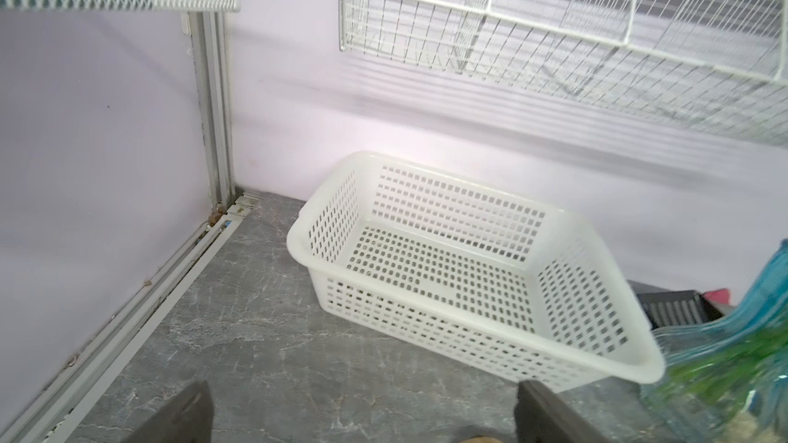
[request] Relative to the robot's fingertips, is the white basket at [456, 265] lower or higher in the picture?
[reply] higher
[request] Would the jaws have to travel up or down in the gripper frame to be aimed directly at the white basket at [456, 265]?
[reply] down
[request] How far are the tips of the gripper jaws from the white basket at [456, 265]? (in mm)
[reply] 424
